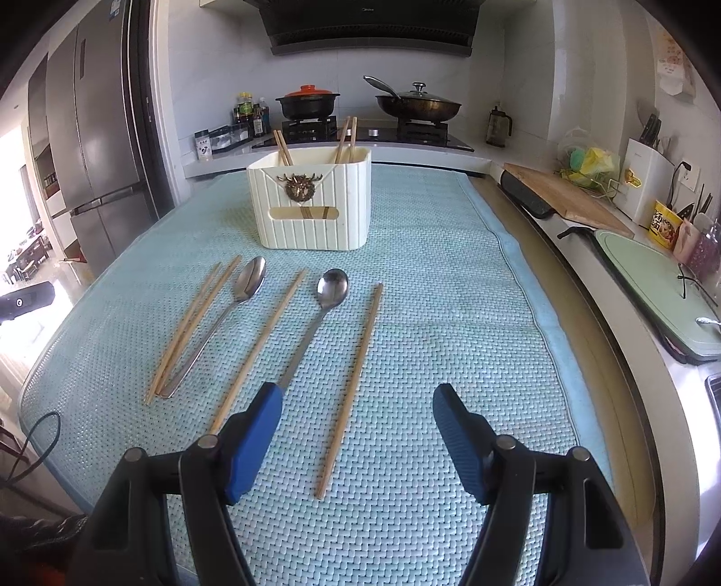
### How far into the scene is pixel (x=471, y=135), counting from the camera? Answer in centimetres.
That's 105.0 centimetres.

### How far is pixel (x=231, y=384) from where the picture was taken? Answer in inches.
Looks like 8.8 inches.

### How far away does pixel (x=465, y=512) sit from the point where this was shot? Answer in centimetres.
14.4 centimetres.

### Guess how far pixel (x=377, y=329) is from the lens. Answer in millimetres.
That's 275 millimetres.

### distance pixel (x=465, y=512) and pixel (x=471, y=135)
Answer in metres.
Best guess: 1.419 metres.

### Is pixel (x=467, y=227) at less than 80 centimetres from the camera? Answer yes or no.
yes

